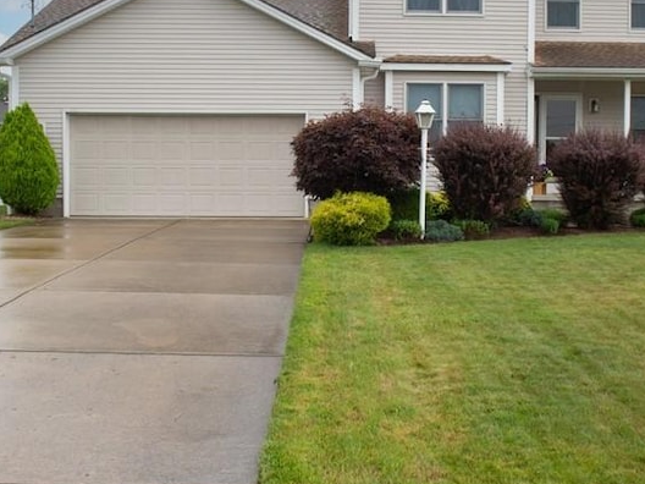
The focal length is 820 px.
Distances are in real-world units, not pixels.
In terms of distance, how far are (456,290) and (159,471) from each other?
4.95 meters

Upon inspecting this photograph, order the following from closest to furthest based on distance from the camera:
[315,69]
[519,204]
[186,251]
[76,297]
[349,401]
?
[349,401], [76,297], [186,251], [519,204], [315,69]

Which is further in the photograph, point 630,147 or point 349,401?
point 630,147

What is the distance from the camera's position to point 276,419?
4760 millimetres

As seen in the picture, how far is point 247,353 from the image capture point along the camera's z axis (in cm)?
627

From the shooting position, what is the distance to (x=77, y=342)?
6.49 m

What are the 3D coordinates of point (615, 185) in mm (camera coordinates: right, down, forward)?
(4999, -971, 13854)

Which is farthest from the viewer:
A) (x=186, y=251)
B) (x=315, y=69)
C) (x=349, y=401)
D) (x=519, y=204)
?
(x=315, y=69)

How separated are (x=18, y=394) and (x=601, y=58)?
16.7 meters

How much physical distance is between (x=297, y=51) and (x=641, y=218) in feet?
25.0

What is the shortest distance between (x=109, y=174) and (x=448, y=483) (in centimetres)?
1479

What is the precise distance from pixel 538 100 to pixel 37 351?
52.4 feet

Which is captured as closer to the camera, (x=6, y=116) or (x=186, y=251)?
(x=186, y=251)

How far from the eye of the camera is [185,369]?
5.86 meters

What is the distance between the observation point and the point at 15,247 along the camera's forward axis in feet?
39.4

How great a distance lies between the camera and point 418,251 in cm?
1161

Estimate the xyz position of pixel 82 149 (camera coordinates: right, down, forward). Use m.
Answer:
(-5.07, -1.95, 17.47)

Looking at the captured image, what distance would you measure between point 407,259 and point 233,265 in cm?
226

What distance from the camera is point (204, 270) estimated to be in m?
10.0

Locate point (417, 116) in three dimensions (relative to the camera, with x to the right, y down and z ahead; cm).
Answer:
(157, -208, 1353)

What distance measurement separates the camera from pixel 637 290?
832 cm

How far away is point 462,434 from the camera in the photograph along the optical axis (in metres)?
4.45

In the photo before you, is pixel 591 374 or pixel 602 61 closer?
pixel 591 374
